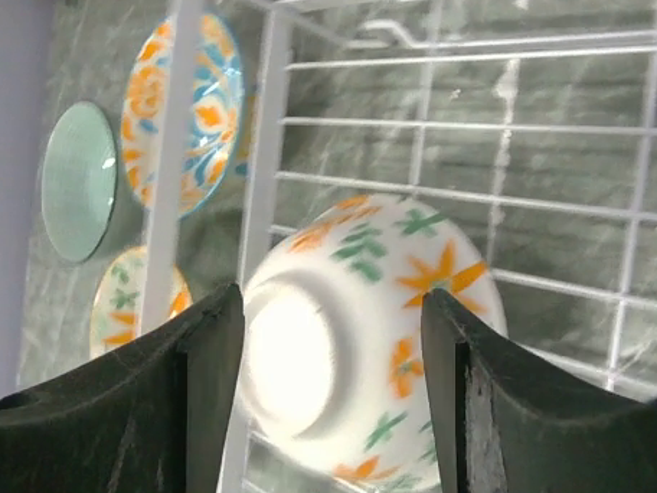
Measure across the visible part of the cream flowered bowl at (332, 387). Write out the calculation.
Actual size ≈ 10.4 cm
Opposite edges: (305, 466), (422, 205)
Size in the image = √((422 − 305)² + (466 − 205)²) = 286 px
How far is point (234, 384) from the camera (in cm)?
14.4
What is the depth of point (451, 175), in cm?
27.1
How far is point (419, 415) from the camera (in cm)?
18.9
